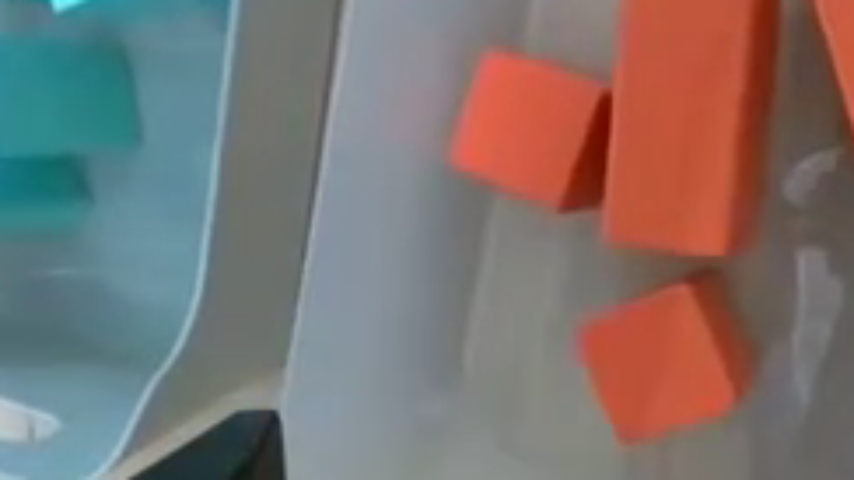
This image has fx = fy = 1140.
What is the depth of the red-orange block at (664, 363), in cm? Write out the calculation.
True size ≈ 3.7 cm
Endpoints: (595, 391), (745, 331)
Size in pixels = √((745 - 595)² + (391 - 331)²) = 162 px
Distance = focal length × true size / size in pixels = 1140 × 3.7 / 162 = 26.0 cm
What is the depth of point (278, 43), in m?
0.28
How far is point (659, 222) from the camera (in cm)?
24.8
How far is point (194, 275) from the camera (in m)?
0.33
